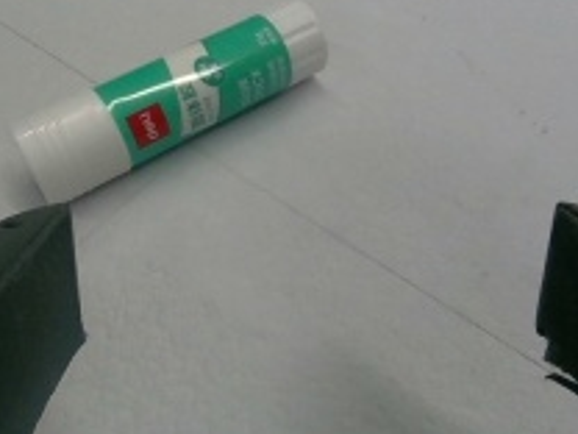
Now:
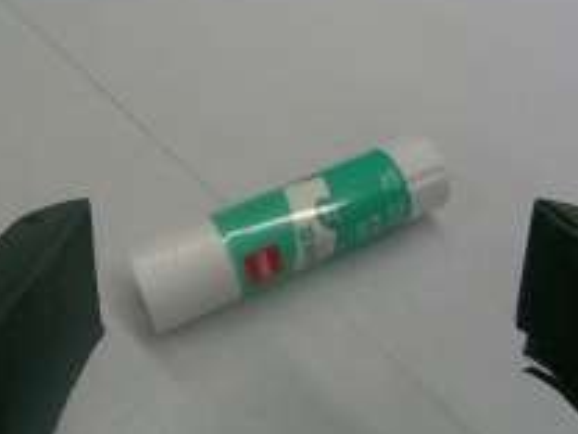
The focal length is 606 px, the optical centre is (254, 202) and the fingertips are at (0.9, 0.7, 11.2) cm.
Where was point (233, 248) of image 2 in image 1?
[117, 113]
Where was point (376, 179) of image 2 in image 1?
[253, 38]
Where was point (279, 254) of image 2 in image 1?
[163, 113]
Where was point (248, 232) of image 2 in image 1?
[132, 98]
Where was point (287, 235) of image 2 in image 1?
[170, 95]
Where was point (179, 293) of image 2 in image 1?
[68, 164]
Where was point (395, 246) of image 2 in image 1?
[282, 108]
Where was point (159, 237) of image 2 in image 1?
[42, 111]
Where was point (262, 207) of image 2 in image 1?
[143, 75]
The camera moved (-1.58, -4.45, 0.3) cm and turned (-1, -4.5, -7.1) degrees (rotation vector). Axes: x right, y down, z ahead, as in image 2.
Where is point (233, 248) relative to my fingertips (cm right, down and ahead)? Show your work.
Same point in image 1: (117, 113)
Lens distortion: small
Without the rotation = (117, 113) rotated by (1, 4.5, 7.1) degrees = (178, 90)
Parallax in y = 90 - 248 = -158 px
Pixels from centre = 90 - 202 = -112 px
Depth = (focal length × move down - pixels from centre × move ahead) / parallax = (606 × (-4.45) - (-112) × 0.3) / (-158) = (-2696.7 - (-33.6)) / (-158) = -2663.1 / (-158) = 16.9 cm
Right of the camera = (x - centre x) × depth / focal length = (233 - 254) × 16.9 / 606 = -0.6 cm
Down from the camera = (y - centre y) × depth / focal length = (248 - 202) × 16.9 / 606 = 1.3 cm
Offset = (right, down, depth) - fingertips = (-0.6, 1.3, 16.9) - (0.9, 0.7, 11.2) = (-1.5, 0.6, 5.7) cm
Would closing now pinch that exact spot? no
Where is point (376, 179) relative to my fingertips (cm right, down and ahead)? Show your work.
Same point in image 1: (253, 38)
Lens distortion: small
Without the rotation = (253, 38) rotated by (1, 4.5, 7.1) degrees = (322, 30)
Parallax in y = 30 - 179 = -149 px
Pixels from centre = 30 - 202 = -172 px
Depth = (focal length × move down - pixels from centre × move ahead) / parallax = (606 × (-4.45) - (-172) × 0.3) / (-149) = (-2696.7 - (-51.6)) / (-149) = -2645.1 / (-149) = 17.8 cm
Right of the camera = (x - centre x) × depth / focal length = (376 - 254) × 17.8 / 606 = 3.6 cm
Down from the camera = (y - centre y) × depth / focal length = (179 - 202) × 17.8 / 606 = -0.7 cm
Offset = (right, down, depth) - fingertips = (3.6, -0.7, 17.8) - (0.9, 0.7, 11.2) = (2.7, -1.4, 6.6) cm
Would closing now pinch that exact spot? no
